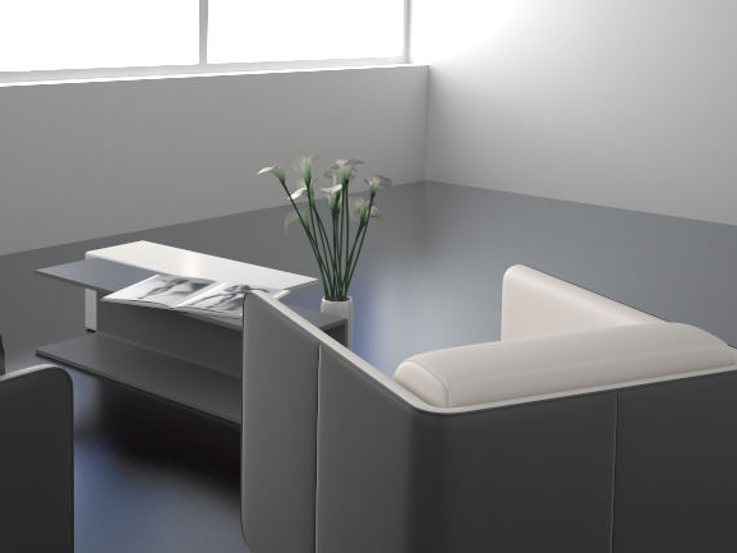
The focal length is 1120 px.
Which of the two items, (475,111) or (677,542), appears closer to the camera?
(677,542)

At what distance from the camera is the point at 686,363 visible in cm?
216

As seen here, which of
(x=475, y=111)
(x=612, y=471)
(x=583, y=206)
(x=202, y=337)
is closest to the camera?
(x=612, y=471)

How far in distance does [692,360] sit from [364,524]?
68 centimetres

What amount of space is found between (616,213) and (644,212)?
0.68 feet

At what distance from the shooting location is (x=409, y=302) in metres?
5.10

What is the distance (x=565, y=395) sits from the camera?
6.55 feet

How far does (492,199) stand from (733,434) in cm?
560

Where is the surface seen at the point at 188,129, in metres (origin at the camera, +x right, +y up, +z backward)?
(-1.07, 0.87, -6.61)

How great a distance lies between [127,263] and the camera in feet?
14.3

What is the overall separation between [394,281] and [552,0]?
3.03 m

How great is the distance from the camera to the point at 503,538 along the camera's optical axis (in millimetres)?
1986

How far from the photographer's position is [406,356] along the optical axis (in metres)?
4.34

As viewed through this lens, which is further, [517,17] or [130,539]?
[517,17]

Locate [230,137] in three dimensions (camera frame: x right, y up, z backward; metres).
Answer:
(-0.85, 0.85, -6.88)

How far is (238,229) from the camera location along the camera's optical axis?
6.57 metres

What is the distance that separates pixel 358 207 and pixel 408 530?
2136mm

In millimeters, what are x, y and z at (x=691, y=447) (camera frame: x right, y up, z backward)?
(586, -304, -2130)

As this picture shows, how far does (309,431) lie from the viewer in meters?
2.34

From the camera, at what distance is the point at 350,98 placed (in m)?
7.67

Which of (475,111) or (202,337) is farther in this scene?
(475,111)

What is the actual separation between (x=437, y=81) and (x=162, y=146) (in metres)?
2.56

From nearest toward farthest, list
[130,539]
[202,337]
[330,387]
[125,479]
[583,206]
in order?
[330,387]
[130,539]
[125,479]
[202,337]
[583,206]
